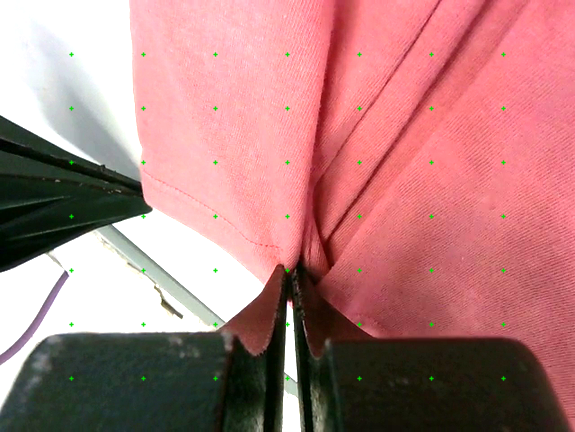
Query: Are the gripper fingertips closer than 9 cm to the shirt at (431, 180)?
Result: Yep
